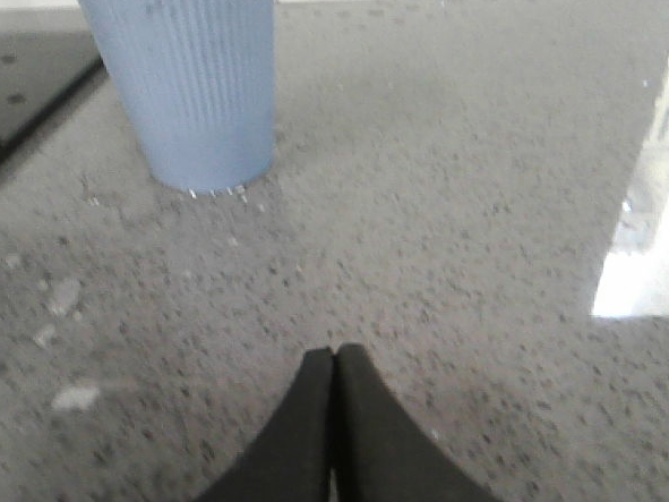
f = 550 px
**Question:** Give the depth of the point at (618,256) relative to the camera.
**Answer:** Roughly 20.2 centimeters.

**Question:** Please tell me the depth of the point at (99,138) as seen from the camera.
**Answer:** Roughly 29.7 centimeters.

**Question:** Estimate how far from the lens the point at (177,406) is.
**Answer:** Roughly 15.7 centimeters.

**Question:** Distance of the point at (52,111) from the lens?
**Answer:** Roughly 32.5 centimeters.

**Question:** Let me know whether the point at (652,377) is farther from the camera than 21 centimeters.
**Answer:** No.

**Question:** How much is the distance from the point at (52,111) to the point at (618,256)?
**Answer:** Roughly 30.5 centimeters.

